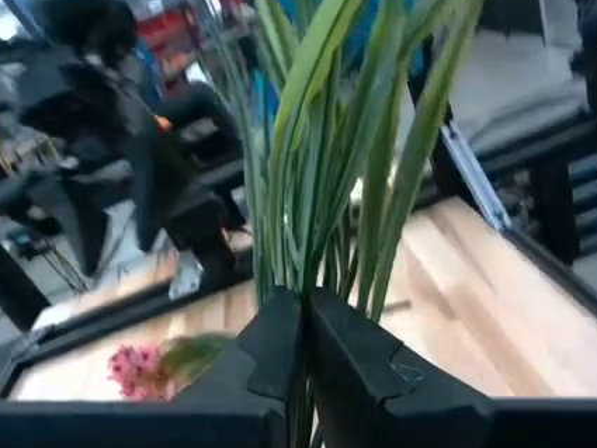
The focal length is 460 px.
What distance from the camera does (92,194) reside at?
331 mm

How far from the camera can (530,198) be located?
68.0cm

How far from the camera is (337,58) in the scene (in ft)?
0.355

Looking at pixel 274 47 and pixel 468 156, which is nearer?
pixel 274 47

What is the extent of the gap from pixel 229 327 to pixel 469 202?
0.363 metres

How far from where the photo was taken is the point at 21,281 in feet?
4.711

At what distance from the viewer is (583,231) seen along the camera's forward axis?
0.694m

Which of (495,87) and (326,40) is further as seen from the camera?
(495,87)

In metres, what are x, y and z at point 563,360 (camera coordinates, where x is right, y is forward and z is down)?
(0.216, 0.387, 0.111)

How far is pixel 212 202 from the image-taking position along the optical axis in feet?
2.062

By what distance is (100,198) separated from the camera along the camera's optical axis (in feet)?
1.107

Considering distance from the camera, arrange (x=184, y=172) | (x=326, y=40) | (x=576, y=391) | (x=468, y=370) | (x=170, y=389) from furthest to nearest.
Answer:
1. (x=170, y=389)
2. (x=468, y=370)
3. (x=576, y=391)
4. (x=184, y=172)
5. (x=326, y=40)

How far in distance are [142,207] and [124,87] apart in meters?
0.107

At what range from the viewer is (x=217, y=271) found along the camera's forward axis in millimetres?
670

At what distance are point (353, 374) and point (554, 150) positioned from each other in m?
0.680

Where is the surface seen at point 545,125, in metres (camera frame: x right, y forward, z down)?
(0.358, 0.691, -0.144)

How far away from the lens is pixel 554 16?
3.613 m

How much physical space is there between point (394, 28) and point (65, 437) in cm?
11.0

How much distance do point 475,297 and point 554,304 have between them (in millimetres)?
71

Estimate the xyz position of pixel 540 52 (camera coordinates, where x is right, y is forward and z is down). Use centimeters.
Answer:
(177.5, 349.6, -126.8)

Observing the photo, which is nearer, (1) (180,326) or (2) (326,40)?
(2) (326,40)

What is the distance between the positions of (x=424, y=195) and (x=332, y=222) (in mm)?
574

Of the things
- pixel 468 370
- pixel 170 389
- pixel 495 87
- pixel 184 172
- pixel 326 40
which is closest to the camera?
pixel 326 40
